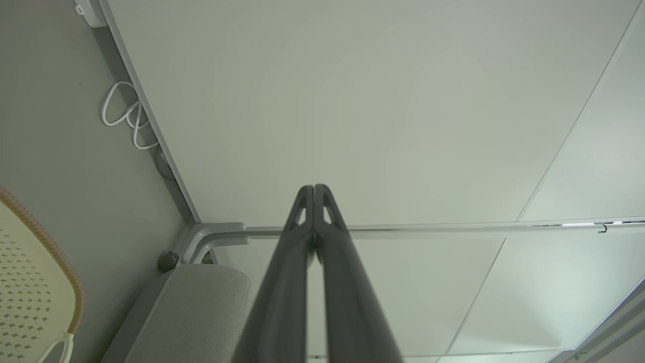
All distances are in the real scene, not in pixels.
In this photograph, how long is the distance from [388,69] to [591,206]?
0.92 m

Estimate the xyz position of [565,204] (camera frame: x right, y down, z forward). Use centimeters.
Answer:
(85.0, 11.2, 82.7)

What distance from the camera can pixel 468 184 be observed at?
0.78 meters

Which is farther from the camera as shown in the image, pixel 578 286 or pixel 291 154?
pixel 578 286

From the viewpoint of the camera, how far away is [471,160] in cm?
73.3

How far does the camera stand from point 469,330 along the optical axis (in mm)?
1272

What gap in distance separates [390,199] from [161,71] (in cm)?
74.1

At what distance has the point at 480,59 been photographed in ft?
1.90

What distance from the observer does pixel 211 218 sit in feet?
2.82

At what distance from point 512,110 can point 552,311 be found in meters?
1.22

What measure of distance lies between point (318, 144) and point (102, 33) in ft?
1.92

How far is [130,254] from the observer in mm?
636

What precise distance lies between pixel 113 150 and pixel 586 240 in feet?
5.28

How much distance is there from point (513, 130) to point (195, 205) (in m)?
1.01

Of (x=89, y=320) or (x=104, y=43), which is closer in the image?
(x=89, y=320)

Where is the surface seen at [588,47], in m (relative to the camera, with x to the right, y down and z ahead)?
(0.649, -0.306, 0.560)

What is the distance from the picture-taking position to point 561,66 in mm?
586

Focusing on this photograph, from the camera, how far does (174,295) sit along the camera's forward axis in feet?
2.10

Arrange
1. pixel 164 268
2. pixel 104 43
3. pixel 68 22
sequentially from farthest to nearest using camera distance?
pixel 164 268 → pixel 104 43 → pixel 68 22

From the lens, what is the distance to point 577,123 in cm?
66.6

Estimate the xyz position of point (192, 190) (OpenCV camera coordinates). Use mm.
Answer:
(-422, 58, 791)

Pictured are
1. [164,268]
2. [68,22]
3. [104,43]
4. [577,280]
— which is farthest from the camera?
[577,280]

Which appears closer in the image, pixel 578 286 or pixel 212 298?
pixel 212 298
